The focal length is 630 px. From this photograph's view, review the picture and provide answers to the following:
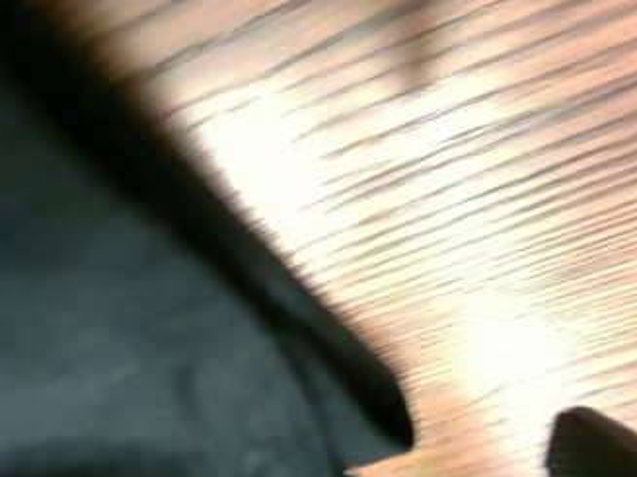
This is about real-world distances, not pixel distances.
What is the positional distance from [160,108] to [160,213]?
0.026 meters

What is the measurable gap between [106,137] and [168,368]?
0.077 m

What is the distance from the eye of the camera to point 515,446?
0.220m

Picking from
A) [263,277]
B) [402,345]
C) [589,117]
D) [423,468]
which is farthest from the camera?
[423,468]

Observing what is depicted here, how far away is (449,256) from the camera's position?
14.8 cm

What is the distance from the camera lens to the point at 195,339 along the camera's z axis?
6.35 inches

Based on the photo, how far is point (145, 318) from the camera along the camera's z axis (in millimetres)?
154

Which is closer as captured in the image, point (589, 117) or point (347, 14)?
point (347, 14)

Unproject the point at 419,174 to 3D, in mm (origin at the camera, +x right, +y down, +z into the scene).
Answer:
(20, -13, 130)

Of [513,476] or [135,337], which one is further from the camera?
[513,476]

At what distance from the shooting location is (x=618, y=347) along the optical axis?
0.182 metres

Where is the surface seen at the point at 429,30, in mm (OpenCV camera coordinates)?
(18, -35, 107)

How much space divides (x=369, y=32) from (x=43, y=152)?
64 mm

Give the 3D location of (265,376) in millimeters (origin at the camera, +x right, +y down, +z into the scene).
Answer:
(-15, 38, 174)

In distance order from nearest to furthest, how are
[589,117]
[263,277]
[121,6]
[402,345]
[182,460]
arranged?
[121,6]
[589,117]
[263,277]
[402,345]
[182,460]

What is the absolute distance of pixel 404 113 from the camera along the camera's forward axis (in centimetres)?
11.8

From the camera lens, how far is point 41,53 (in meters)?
0.101

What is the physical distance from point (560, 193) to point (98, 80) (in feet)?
0.314

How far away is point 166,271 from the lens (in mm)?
143

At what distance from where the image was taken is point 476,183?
133 millimetres

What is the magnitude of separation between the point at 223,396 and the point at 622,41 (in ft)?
0.430

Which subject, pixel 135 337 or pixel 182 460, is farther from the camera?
pixel 182 460

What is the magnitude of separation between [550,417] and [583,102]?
0.397ft
